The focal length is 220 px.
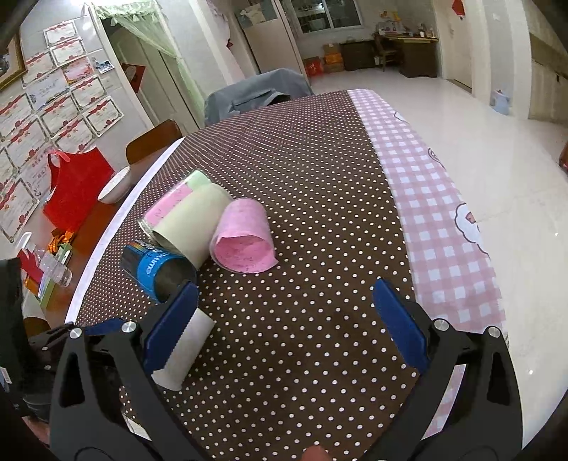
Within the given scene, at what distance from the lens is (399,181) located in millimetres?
271

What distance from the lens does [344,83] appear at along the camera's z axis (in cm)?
294.8

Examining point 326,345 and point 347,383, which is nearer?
point 347,383

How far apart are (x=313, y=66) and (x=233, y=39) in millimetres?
2065

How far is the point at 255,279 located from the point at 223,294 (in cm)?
4.3

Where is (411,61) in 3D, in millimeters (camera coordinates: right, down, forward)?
(2026, -2538, 2374)

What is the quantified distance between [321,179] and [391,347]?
244 mm

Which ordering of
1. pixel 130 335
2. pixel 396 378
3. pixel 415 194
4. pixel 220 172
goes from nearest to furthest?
pixel 130 335 < pixel 396 378 < pixel 415 194 < pixel 220 172

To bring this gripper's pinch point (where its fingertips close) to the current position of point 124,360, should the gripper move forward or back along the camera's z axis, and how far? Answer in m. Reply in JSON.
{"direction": "back", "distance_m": 0.084}

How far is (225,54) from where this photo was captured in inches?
72.41

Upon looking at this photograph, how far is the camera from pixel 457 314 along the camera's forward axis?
140 millimetres

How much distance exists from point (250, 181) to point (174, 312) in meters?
0.315

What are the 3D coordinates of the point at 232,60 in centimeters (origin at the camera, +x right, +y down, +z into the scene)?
(-61.4, -186.5, 202.2)

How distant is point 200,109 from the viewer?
2.116m

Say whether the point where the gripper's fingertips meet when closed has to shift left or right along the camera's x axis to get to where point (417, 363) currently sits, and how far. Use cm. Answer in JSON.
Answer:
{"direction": "right", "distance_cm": 4.8}

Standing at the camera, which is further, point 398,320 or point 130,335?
point 398,320

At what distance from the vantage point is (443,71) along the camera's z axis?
2.256 metres

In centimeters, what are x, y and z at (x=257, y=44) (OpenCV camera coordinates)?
(-45.7, -290.9, 276.5)

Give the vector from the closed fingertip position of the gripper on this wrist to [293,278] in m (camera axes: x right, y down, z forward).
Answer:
(0.007, 0.027, 0.099)

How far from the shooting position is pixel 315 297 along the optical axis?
20.6cm

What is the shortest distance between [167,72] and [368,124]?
7.910ft

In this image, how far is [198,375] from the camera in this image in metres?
0.175

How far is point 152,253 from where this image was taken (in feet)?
0.757

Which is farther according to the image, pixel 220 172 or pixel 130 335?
pixel 220 172

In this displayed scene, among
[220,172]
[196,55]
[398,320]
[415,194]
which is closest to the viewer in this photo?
[398,320]

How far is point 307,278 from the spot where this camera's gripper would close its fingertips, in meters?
0.100

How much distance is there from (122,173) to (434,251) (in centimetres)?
92.5
